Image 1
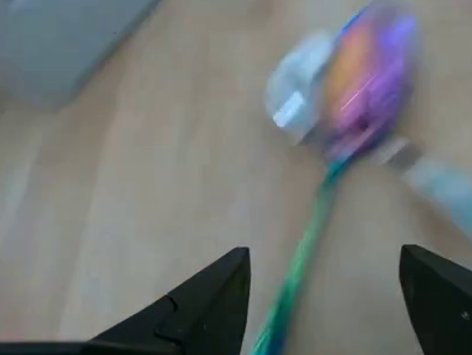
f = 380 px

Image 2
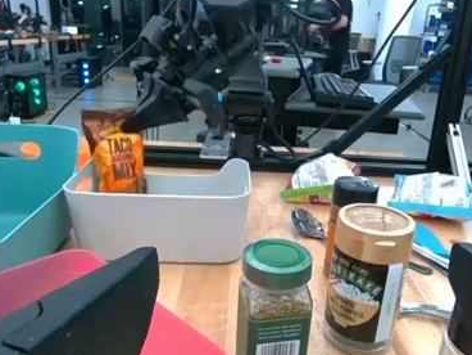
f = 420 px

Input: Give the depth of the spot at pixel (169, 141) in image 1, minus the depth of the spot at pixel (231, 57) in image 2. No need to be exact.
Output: -34 centimetres
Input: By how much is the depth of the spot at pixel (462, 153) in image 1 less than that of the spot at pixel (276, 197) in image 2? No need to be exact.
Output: 51 centimetres
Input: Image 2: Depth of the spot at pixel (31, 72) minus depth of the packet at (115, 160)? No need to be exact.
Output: around 416 centimetres
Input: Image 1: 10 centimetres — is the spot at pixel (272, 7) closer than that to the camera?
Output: no
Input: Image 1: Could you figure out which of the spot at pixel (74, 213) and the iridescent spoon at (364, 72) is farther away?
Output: the spot at pixel (74, 213)
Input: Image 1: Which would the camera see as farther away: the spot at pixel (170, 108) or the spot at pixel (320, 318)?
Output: the spot at pixel (170, 108)
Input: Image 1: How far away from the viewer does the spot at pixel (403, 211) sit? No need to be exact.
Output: around 12 centimetres
